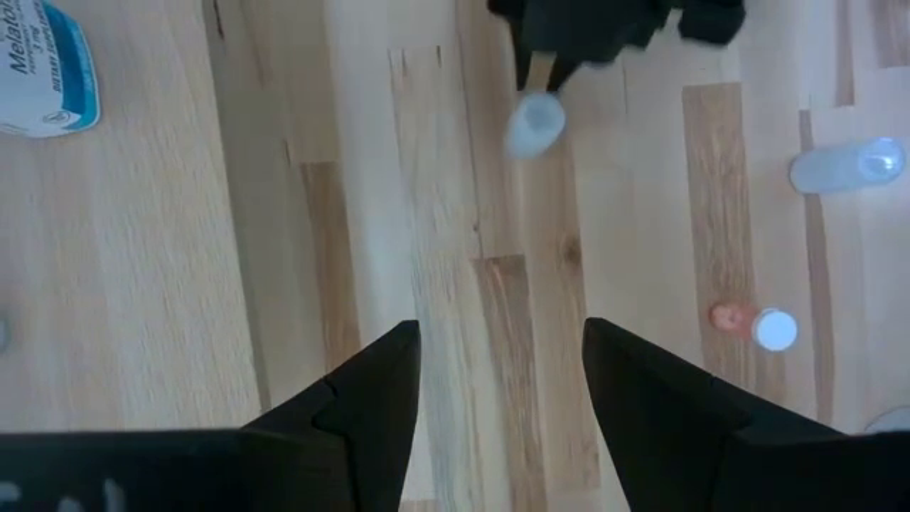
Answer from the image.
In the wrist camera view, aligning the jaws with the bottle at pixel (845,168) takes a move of 24.9 cm to the right and 0.9 cm up.
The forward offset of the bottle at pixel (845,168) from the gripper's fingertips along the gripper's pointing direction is 21.4 cm.
